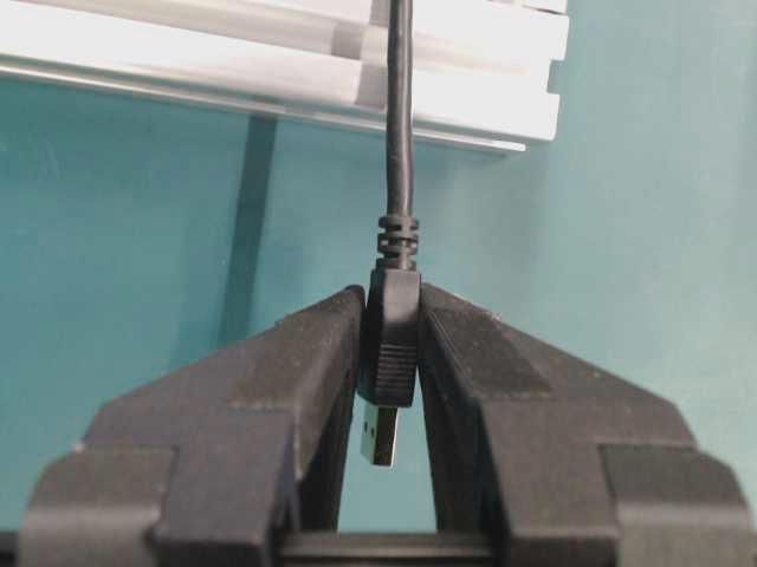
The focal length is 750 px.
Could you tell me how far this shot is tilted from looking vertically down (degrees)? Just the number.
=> 12
